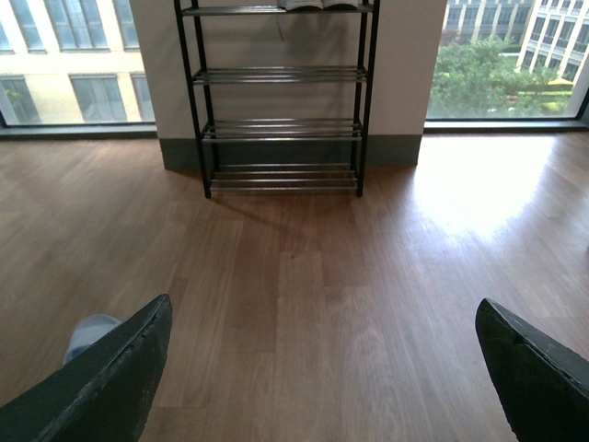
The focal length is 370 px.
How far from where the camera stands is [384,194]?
1.181 meters

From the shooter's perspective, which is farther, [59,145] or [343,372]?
[59,145]

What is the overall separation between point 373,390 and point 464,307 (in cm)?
28.9

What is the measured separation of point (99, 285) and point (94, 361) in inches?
34.14

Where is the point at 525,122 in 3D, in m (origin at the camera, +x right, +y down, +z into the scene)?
(1.046, -0.466, 1.650)

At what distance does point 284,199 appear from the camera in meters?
1.170

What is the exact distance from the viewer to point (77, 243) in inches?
38.06

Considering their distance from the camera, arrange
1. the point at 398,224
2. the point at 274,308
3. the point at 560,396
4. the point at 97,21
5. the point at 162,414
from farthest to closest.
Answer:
the point at 97,21 > the point at 398,224 > the point at 274,308 > the point at 162,414 > the point at 560,396

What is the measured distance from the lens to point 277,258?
3.001ft

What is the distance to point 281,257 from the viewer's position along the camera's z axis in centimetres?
91.4

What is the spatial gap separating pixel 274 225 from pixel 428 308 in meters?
0.471

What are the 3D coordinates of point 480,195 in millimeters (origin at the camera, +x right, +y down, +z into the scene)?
(598, -96, 1172)

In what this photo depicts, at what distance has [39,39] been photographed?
147.8cm

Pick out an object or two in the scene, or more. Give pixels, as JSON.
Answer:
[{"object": "rack", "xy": [281, 97]}]

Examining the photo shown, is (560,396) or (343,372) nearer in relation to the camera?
(560,396)

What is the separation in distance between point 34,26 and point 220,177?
1009 millimetres

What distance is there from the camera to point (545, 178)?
1268 mm

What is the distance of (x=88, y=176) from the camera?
1320 mm
